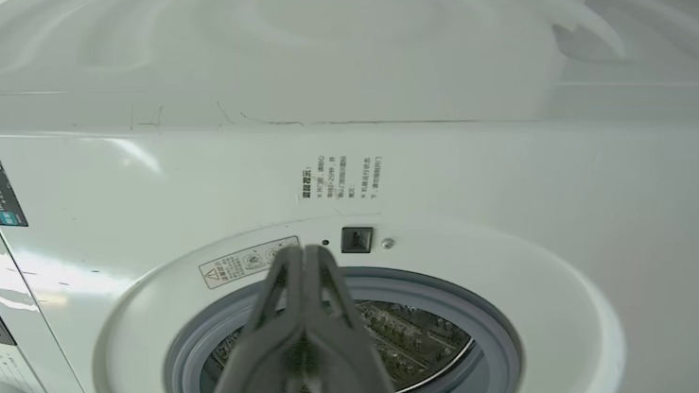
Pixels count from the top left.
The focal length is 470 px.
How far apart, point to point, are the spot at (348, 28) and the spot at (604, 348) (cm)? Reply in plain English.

From the spot at (348, 28) to the spot at (604, 348) it is 35.8 centimetres.

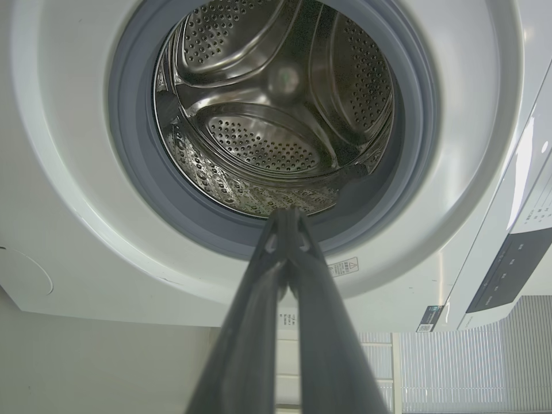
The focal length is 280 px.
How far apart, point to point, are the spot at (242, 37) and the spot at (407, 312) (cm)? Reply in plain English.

From the spot at (242, 37) to the spot at (407, 312) it is 59.5 centimetres.

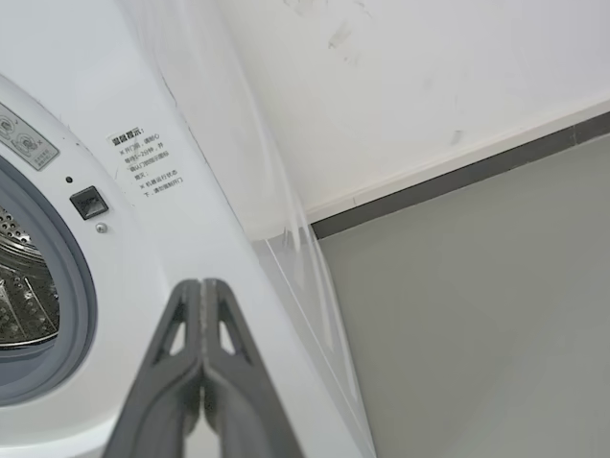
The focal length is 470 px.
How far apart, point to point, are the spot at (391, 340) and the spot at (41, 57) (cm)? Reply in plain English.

From the spot at (391, 340) to the spot at (41, 57) it is 64.7 centimetres.

